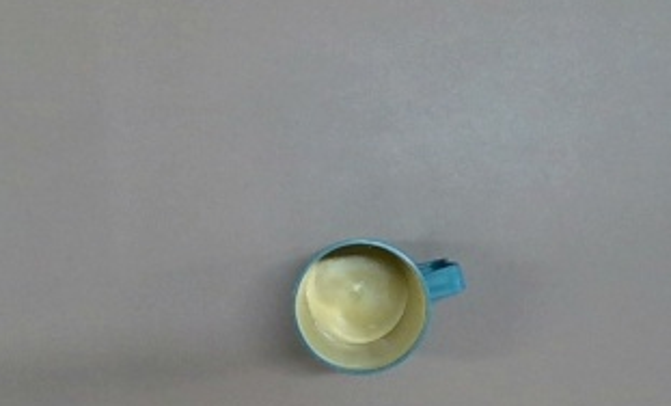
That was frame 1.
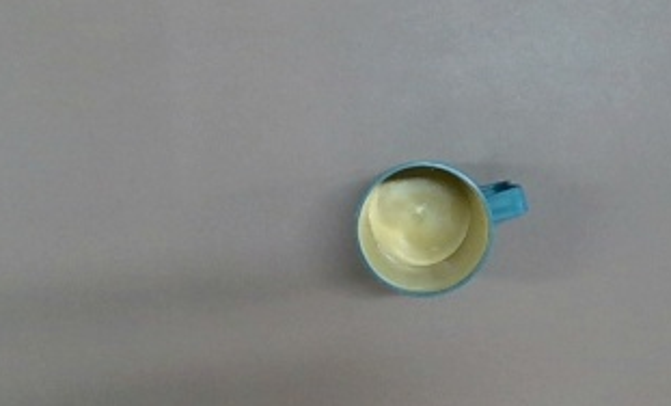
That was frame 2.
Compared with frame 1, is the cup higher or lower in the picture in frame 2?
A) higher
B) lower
A
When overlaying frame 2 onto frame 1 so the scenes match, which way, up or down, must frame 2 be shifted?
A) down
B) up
A
